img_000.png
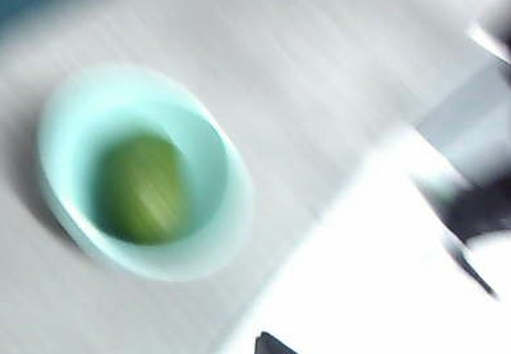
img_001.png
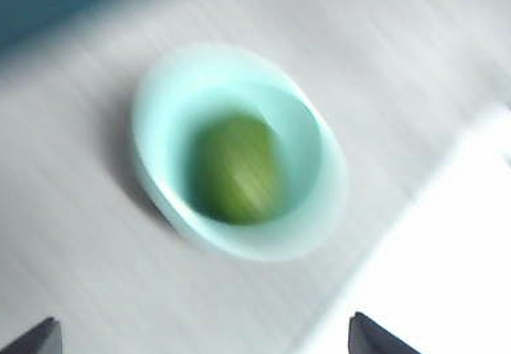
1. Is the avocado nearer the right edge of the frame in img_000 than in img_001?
no
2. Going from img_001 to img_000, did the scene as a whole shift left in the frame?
yes
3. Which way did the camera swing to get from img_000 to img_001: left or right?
left
